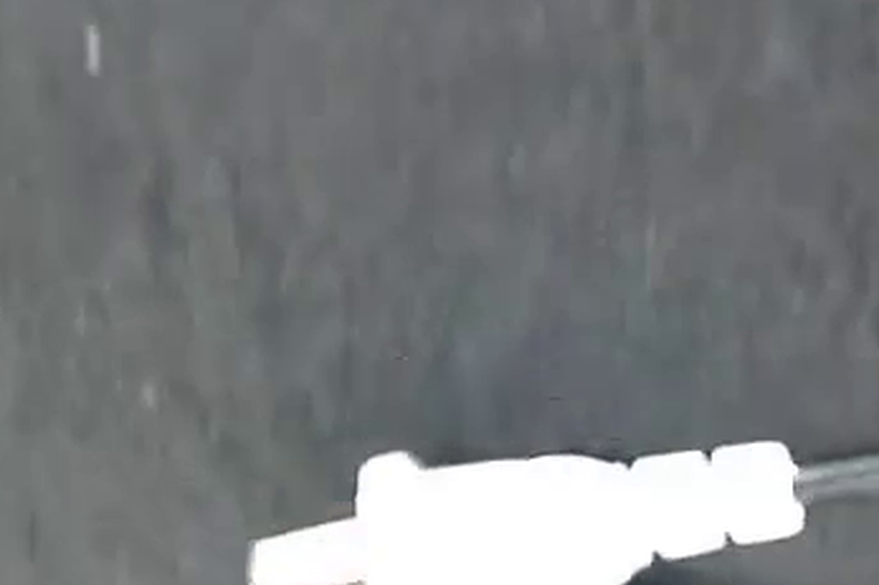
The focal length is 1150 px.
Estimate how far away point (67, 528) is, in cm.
12.8
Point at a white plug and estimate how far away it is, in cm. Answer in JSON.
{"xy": [464, 550], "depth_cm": 11.1}
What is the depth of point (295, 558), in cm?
12.4
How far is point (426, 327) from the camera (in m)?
0.11
